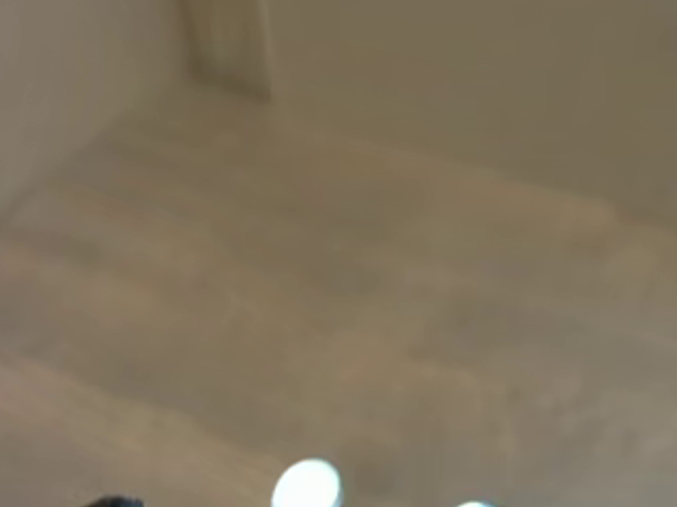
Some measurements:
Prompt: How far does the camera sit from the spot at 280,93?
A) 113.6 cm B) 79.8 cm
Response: B) 79.8 cm

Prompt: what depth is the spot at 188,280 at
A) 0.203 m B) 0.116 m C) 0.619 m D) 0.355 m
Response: C) 0.619 m

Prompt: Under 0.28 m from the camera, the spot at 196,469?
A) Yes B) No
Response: B) No

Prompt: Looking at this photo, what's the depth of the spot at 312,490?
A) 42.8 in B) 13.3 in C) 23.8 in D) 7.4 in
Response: B) 13.3 in

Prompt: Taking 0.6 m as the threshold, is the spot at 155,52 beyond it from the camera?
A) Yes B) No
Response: A) Yes

